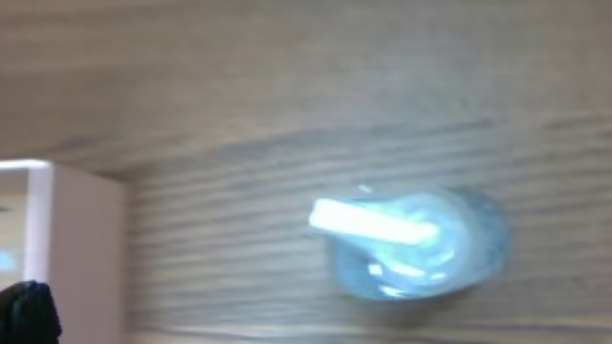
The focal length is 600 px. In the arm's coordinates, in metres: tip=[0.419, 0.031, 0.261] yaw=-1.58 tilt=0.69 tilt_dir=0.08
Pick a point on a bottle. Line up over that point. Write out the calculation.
Bottle: at (419, 241)
Spot straight below the gripper: (363, 271)
Error right in the image ≈ 0.022 m
Error up in the image ≈ 0.014 m
Image right, in the arm's axes = (cos(yaw), sin(yaw)) = (cos(-1.58), sin(-1.58)) = (-0.009, -1.000)
Image up, in the arm's axes = (-sin(yaw), cos(yaw)) = (1.000, -0.009)
Move = error right × image right + error up × image up = 0.022 × (-0.009, -1.000) + 0.014 × (1.000, -0.009) = (0.014, -0.022) m
Goal = tip + move = (0.419, 0.031) + (0.014, -0.022) = (0.433, 0.009) m
Distance to move = √(0.014² + (-0.022)²) = 0.026 m
Lined up before the move (within 0.02 m)? 0.026 ≥ 0.02, so no
